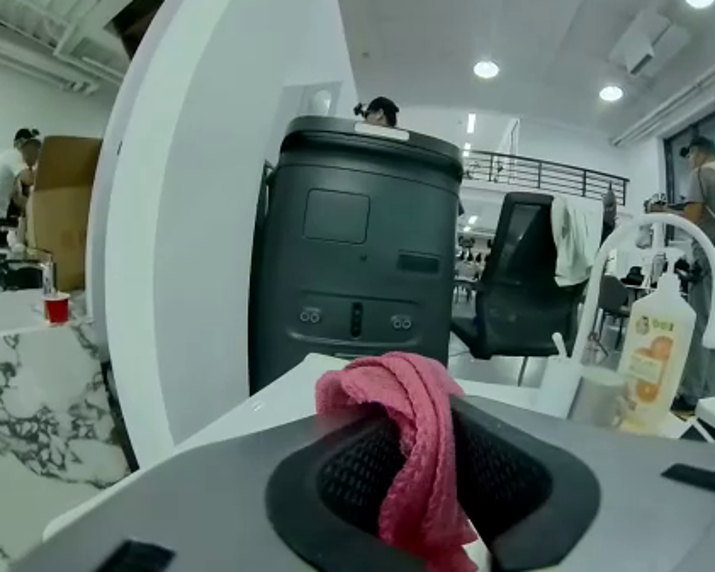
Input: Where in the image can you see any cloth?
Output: [432, 448]
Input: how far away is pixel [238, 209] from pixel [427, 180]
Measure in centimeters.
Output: 46.7 centimetres
